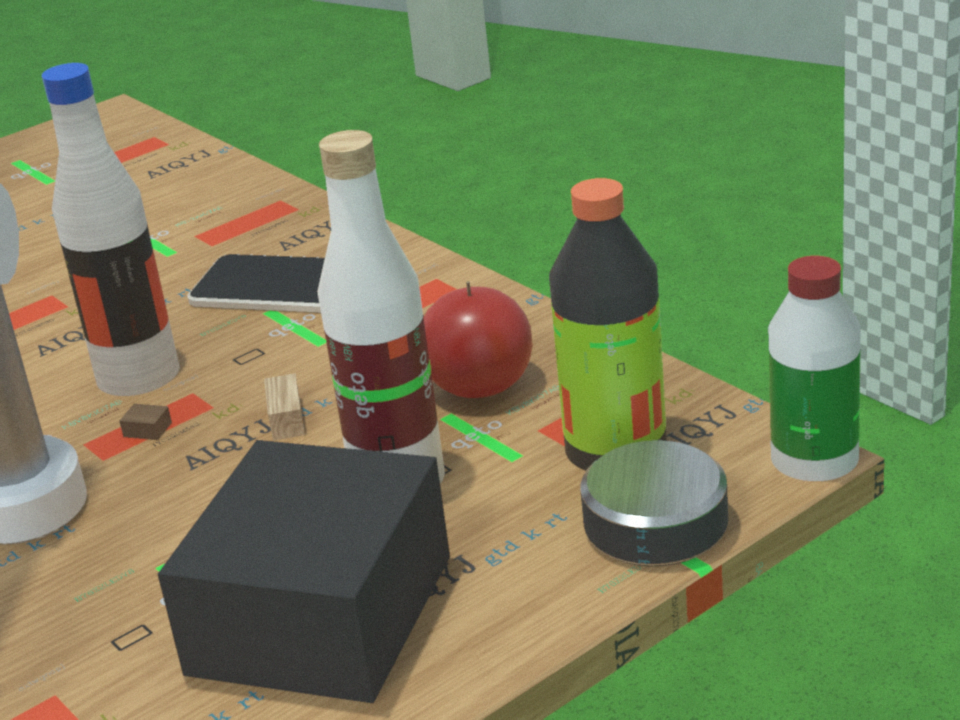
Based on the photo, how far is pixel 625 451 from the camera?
1.01 metres

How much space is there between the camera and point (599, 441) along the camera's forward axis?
103.8 centimetres

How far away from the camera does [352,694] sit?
2.929ft

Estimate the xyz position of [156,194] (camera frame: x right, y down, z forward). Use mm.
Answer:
(-284, -145, 1487)

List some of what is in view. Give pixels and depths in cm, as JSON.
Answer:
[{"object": "block", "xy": [284, 407], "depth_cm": 111.9}, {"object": "bottle", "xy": [814, 375], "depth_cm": 98.4}]

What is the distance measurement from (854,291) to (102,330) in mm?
1462

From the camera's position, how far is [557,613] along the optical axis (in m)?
0.94

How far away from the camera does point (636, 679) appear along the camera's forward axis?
2.00m

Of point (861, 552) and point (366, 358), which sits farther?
point (861, 552)

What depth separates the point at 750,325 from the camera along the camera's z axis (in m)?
2.67

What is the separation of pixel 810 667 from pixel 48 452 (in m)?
1.17

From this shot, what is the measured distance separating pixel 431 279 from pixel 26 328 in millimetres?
312

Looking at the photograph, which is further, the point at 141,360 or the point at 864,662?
the point at 864,662

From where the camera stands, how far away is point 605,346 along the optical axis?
39.43 inches

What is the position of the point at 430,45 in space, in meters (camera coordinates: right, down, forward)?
(-0.107, -0.679, 3.654)

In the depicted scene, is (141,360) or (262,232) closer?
(141,360)

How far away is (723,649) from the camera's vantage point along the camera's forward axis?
6.650ft

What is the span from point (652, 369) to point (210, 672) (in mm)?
317
